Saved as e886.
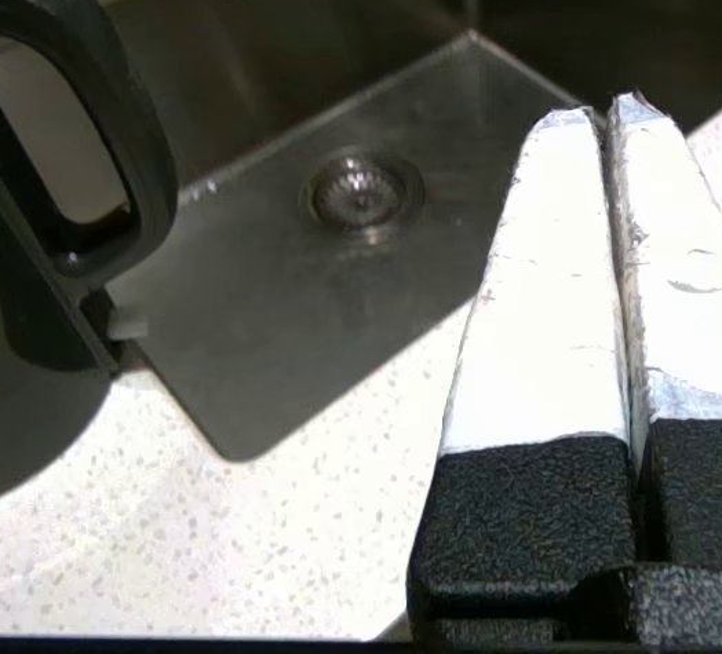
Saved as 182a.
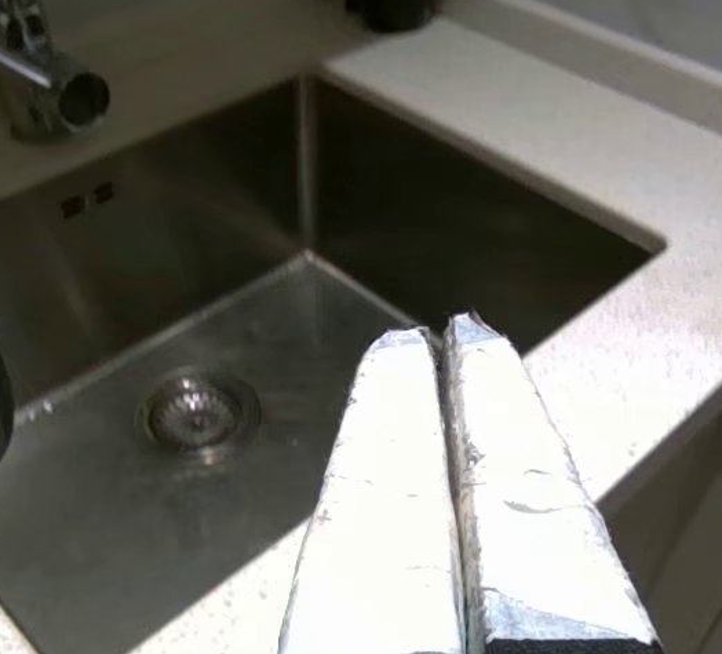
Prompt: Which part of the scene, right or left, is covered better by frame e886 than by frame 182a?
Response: left

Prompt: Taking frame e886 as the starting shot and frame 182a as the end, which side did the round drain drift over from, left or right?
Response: right

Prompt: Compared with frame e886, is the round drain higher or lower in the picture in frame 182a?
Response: lower

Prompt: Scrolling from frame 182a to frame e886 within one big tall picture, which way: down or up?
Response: down

